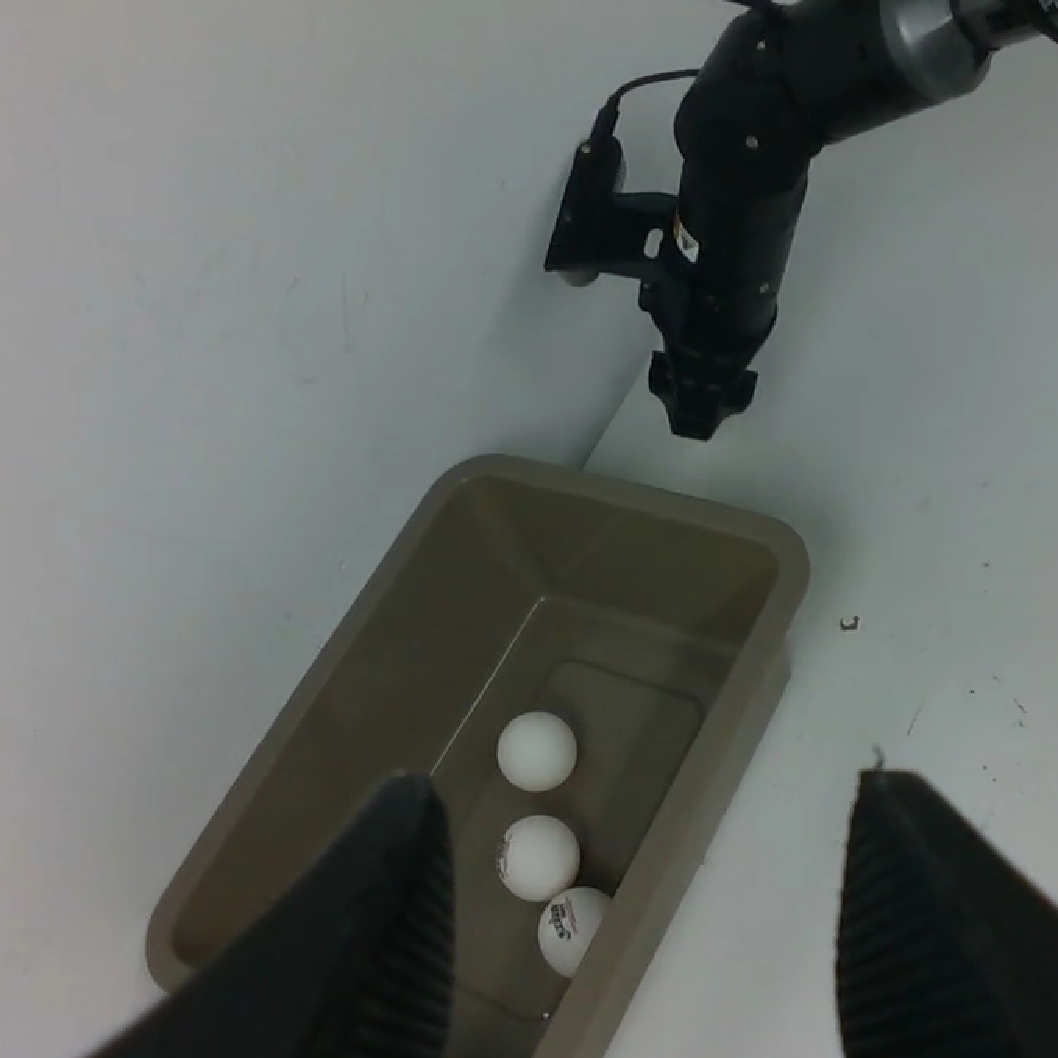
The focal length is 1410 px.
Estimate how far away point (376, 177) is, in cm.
66.5
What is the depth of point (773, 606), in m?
0.624
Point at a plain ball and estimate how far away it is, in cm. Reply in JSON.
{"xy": [560, 933], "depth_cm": 64.1}
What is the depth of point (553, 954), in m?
0.644
